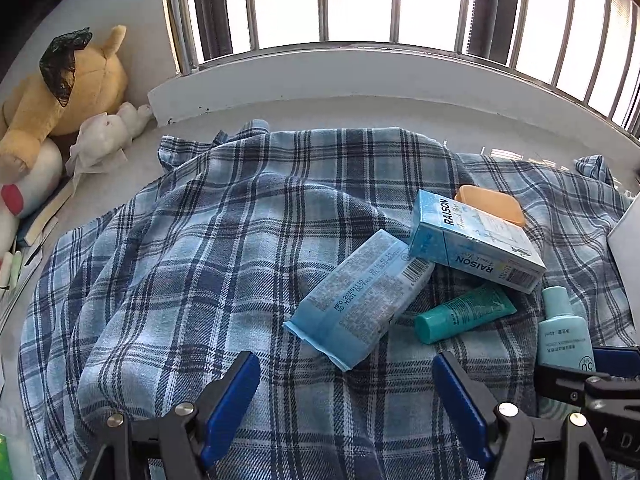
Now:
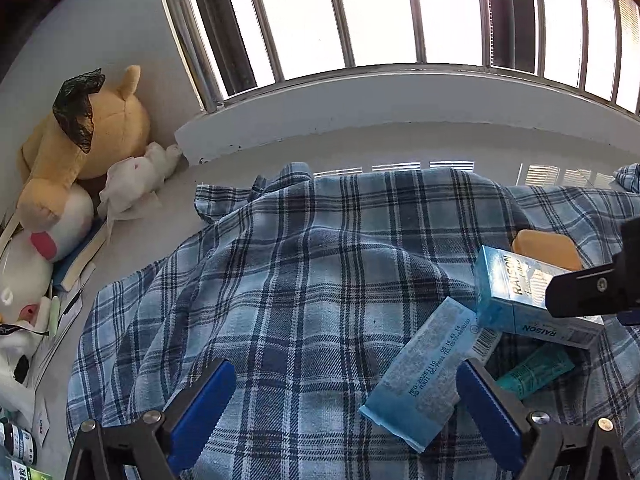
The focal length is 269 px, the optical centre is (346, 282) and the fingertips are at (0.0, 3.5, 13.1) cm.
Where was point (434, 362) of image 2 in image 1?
[361, 281]
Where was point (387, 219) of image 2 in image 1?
[334, 169]
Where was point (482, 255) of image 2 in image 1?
[419, 196]
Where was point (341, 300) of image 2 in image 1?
[280, 233]
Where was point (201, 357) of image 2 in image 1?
[144, 280]
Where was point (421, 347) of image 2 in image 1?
[349, 268]
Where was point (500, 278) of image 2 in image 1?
[432, 211]
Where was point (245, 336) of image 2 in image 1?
[186, 259]
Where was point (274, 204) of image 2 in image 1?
[230, 152]
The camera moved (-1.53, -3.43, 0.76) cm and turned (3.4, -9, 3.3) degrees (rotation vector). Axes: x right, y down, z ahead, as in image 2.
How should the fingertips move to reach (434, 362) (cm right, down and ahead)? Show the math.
In image 1: (361, 281)
Lens distortion: too large to triangulate
Depth ≈ 12.7 cm
Right of the camera ≈ 4.5 cm
Down from the camera ≈ 4.1 cm
From the fingertips = (right, down, depth) - fingertips = (4.5, 4.1, 12.7) - (0.0, 3.5, 13.1) = (4.5, 0.6, -0.4) cm
Would the fingertips close on that exact spot? maybe
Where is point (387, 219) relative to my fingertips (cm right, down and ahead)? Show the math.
In image 1: (334, 169)
Lens distortion: too large to triangulate
Depth ≈ 22.8 cm
Right of the camera ≈ 3.6 cm
Down from the camera ≈ -5.5 cm
From the fingertips = (right, down, depth) - fingertips = (3.6, -5.5, 22.8) - (0.0, 3.5, 13.1) = (3.6, -9.0, 9.7) cm
Would the fingertips close on that exact spot? no
